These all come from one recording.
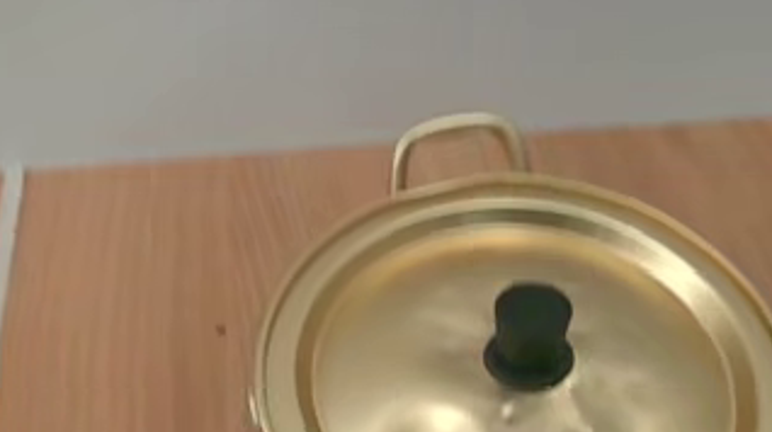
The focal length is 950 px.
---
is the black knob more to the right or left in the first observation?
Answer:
right
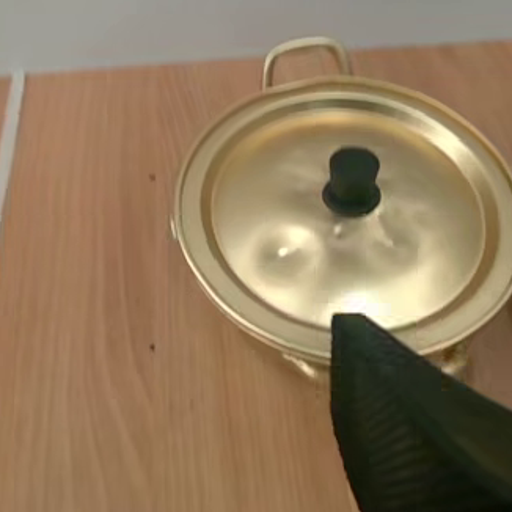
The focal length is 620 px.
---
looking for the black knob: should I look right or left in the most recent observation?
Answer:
right
